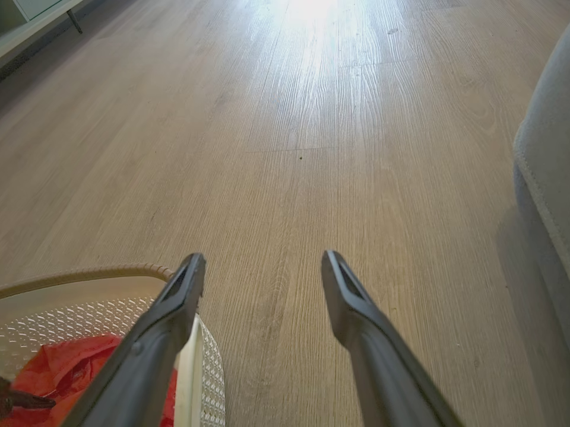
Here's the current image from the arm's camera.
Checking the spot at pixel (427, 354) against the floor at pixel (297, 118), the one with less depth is the spot at pixel (427, 354).
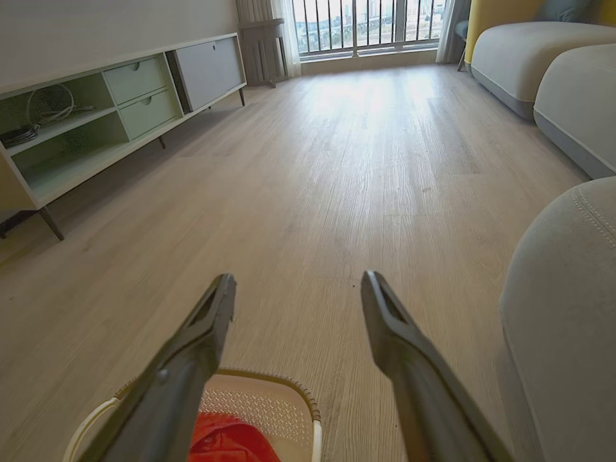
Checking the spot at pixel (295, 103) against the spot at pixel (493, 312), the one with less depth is the spot at pixel (493, 312).
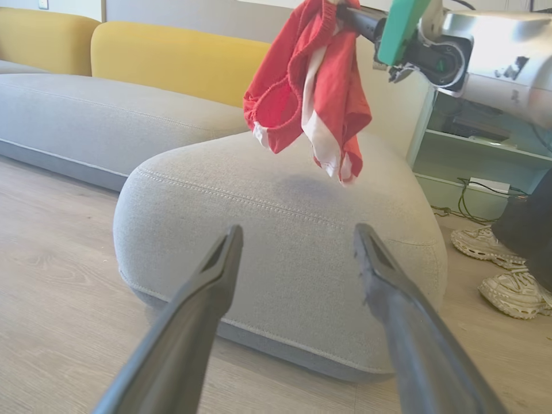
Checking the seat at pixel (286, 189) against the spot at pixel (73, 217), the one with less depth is the seat at pixel (286, 189).
